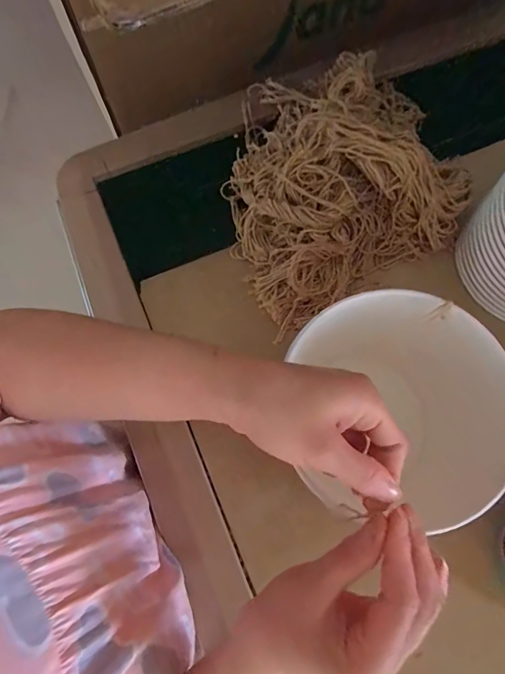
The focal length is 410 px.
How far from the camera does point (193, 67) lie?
1.991 feet

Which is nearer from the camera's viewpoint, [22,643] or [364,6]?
[22,643]

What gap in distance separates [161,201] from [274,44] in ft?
0.992

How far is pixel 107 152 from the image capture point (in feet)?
1.574

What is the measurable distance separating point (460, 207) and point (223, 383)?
0.345 meters

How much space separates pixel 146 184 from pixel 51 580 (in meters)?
0.415

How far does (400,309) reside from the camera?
12.19 inches

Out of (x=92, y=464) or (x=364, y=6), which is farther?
(x=364, y=6)

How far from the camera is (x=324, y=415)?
0.693ft

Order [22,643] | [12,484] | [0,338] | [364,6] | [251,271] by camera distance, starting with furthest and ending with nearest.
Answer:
[364,6]
[251,271]
[0,338]
[12,484]
[22,643]

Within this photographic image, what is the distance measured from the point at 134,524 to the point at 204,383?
0.620 feet

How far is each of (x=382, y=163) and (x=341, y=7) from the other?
35.6 cm

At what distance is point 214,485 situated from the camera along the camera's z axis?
39.4cm

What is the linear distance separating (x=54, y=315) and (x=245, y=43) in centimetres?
51.2

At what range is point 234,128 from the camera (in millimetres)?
495

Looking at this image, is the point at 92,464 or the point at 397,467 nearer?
the point at 397,467

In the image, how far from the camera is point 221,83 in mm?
635

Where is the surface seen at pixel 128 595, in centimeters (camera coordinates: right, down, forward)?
(-8.9, 18.5, 29.4)

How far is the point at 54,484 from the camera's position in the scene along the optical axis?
29.3 cm

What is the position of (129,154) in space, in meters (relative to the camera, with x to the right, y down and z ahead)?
(-0.141, -0.209, 0.480)

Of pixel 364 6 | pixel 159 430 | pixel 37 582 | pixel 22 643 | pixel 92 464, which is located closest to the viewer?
pixel 22 643

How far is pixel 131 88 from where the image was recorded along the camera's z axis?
59.3 centimetres

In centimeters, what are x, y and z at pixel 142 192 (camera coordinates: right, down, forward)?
(-13.3, -17.4, 50.4)
